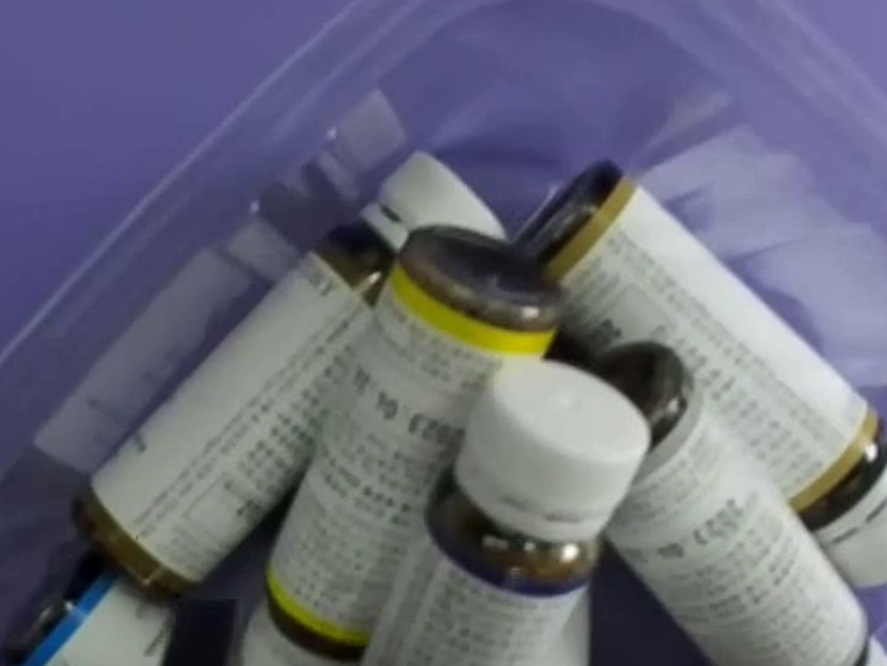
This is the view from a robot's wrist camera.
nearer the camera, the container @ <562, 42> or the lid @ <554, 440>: lid
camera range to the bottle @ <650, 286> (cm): 19.7
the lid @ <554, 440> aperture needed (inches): 0.8
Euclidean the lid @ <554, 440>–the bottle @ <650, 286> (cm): 4.7
